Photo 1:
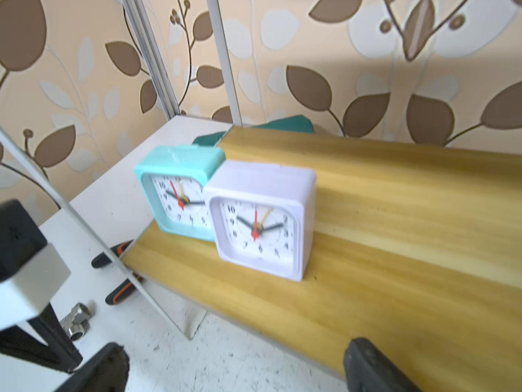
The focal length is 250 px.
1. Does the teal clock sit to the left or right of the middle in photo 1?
Left
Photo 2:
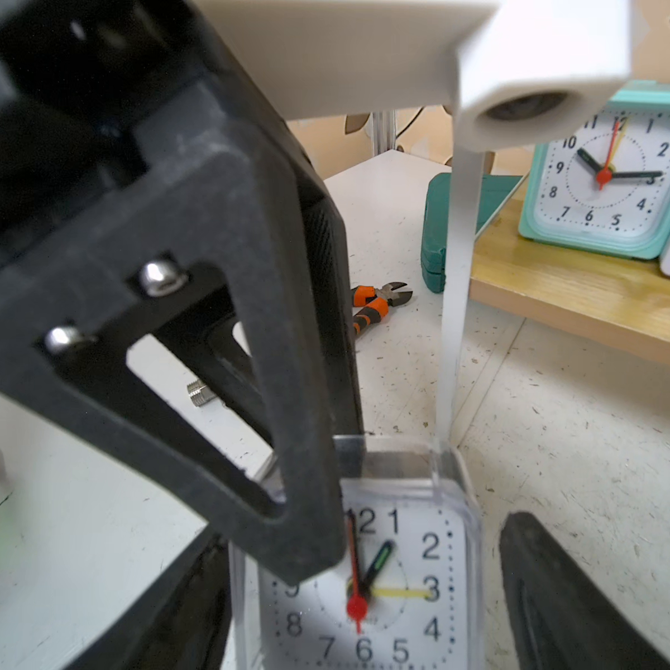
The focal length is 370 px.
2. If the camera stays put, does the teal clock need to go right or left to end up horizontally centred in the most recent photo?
Left
